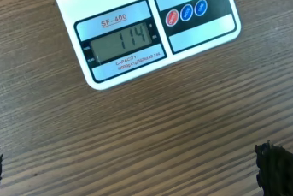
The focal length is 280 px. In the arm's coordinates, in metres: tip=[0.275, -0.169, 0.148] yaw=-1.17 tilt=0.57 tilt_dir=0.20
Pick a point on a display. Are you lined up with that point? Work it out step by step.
Display: at (120, 44)
Going straight down, the gripper lands at: (112, 113)
Error right in the picture ≈ 0.005 m
Error up in the picture ≈ 0.061 m
Picture right, in the arm's axes = (cos(yaw), sin(yaw)) = (cos(-1.17), sin(-1.17)) = (0.390, -0.921)
Picture up, in the arm's axes = (-sin(yaw), cos(yaw)) = (0.921, 0.390)
Move = error right · picture right + error up · picture up = 0.005 · (0.390, -0.921) + 0.061 · (0.921, 0.390) = (0.058, 0.019) m
Goal = tip + move = (0.275, -0.169) + (0.058, 0.019) = (0.333, -0.150) m
Length of the move = √(0.058² + 0.019²) = 0.061 m
Lined up (within 0.02 m)? 0.061 ≥ 0.02, so no
